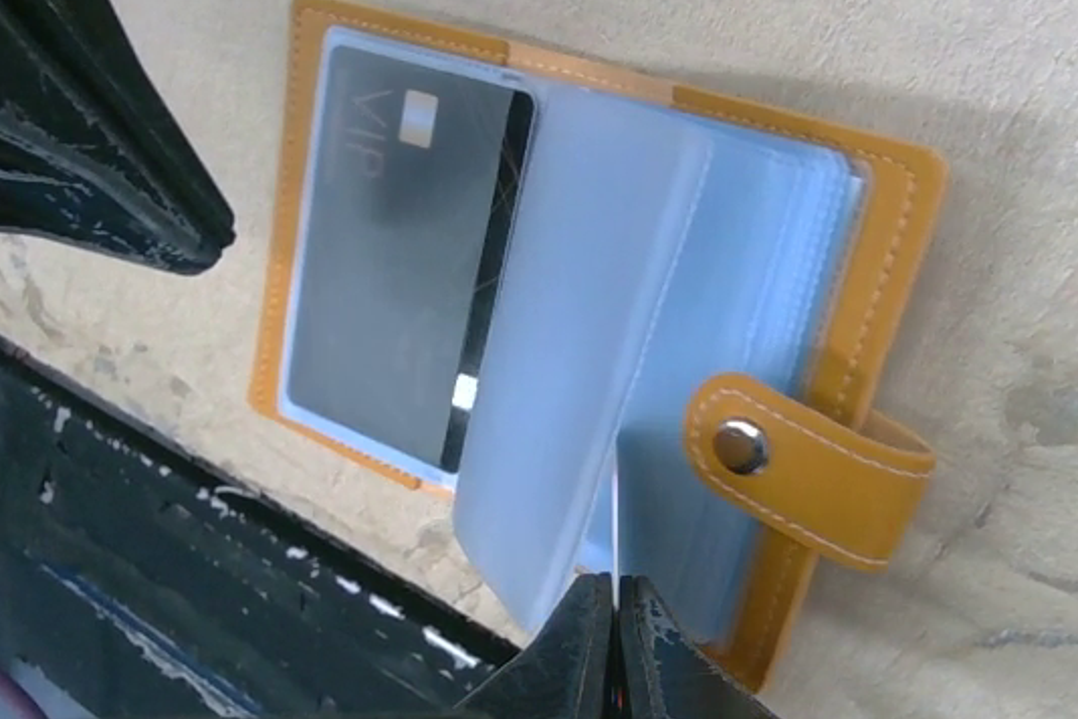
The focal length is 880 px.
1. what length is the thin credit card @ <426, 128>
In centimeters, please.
8.5 centimeters
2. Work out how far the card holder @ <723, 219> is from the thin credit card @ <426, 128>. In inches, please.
3.1 inches
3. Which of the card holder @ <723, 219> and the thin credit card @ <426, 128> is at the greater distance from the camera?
The thin credit card
